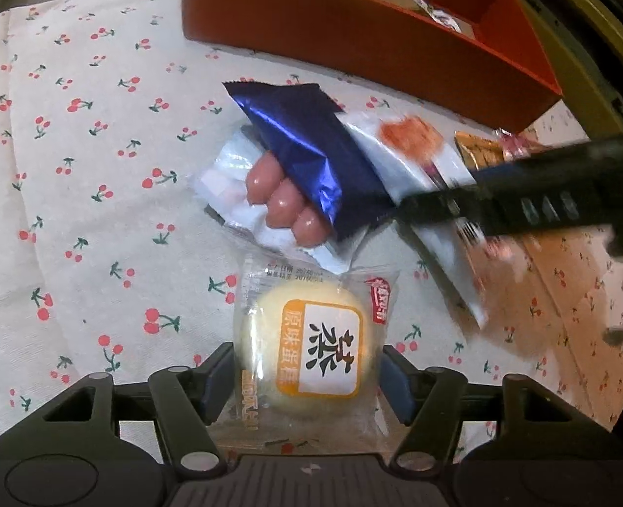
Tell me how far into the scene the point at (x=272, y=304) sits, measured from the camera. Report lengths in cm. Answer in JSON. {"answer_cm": 12.7}
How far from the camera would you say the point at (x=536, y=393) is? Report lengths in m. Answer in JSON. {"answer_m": 0.078}
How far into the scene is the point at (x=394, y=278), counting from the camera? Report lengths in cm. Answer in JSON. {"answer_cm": 20.1}
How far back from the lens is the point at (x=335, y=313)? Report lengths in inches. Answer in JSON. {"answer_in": 5.1}
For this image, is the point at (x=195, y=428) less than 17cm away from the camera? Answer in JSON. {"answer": true}
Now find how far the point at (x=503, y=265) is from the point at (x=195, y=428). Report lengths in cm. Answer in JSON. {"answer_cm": 22.0}
